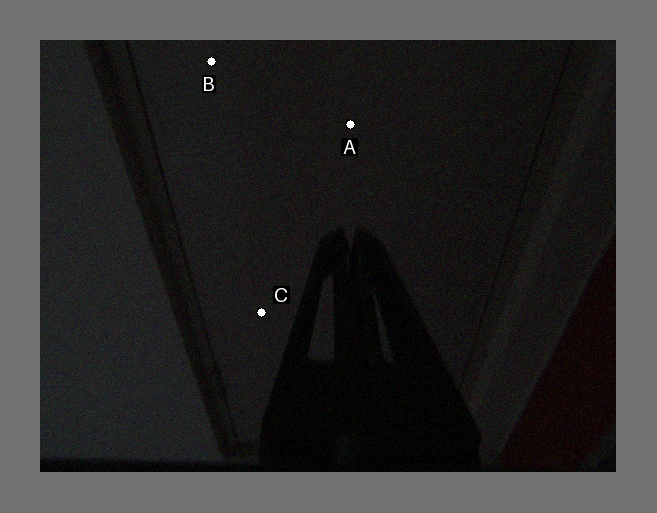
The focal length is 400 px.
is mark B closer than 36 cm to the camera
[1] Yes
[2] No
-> [2]
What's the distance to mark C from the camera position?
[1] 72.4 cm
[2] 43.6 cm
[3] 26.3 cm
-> [1]
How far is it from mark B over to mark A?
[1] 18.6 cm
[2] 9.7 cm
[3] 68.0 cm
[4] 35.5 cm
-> [1]
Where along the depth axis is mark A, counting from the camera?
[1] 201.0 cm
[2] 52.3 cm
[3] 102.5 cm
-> [2]
